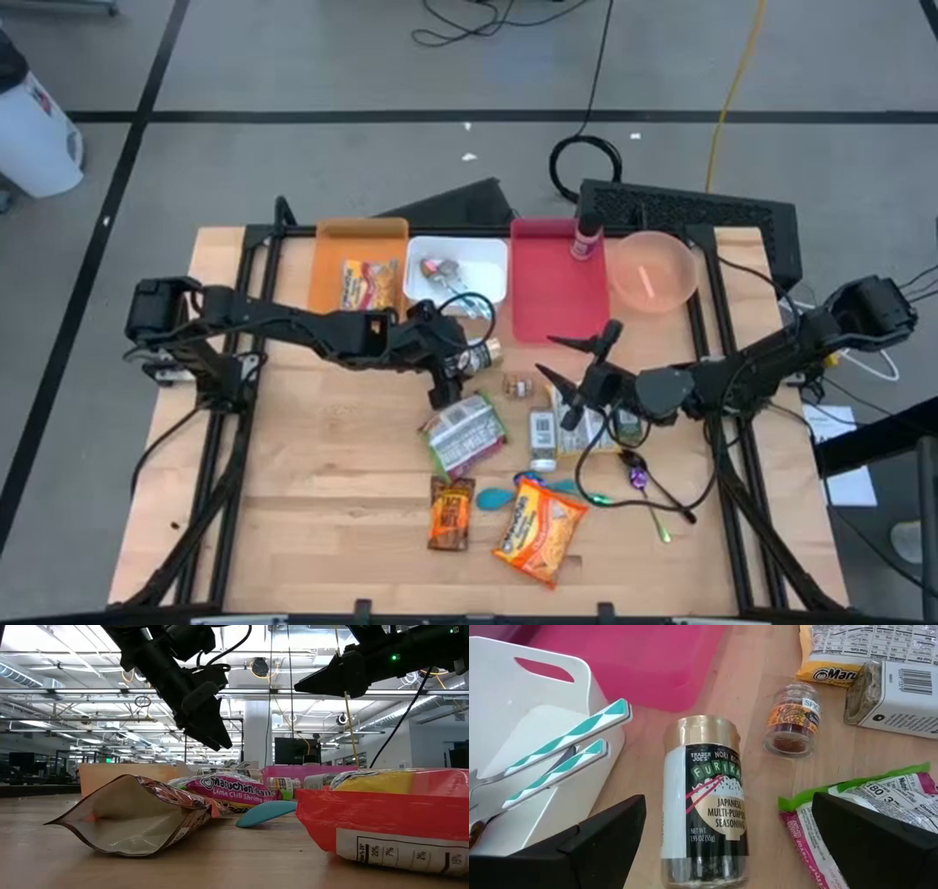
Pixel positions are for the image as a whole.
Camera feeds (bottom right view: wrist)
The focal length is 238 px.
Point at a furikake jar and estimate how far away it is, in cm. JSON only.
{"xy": [707, 801], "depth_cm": 14.4}
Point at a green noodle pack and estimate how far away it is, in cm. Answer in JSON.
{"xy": [879, 801], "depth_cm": 15.9}
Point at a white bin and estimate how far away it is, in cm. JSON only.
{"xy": [513, 720], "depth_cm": 24.4}
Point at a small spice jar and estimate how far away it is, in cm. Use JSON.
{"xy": [791, 720], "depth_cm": 18.1}
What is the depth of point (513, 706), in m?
0.237
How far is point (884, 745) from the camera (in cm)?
20.7
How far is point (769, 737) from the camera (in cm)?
19.9
